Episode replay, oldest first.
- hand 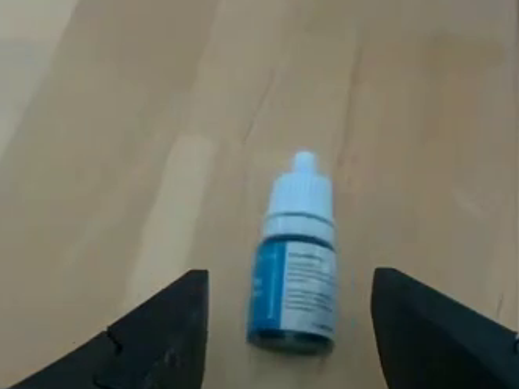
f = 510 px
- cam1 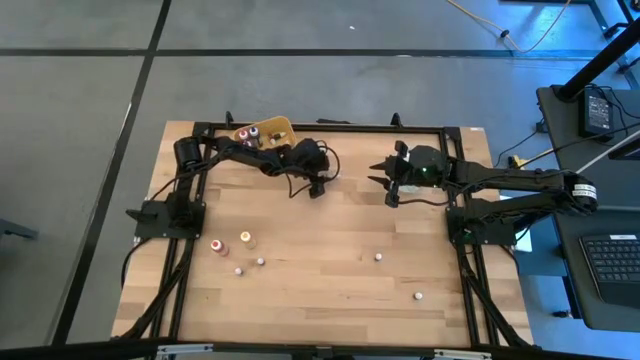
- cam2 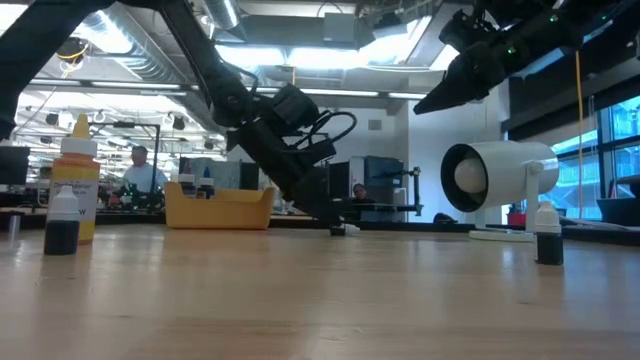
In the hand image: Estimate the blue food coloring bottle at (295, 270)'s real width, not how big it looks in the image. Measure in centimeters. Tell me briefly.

Around 1.9 cm across.

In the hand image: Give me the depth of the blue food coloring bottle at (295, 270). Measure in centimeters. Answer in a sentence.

Its depth is about 11.7 cm.

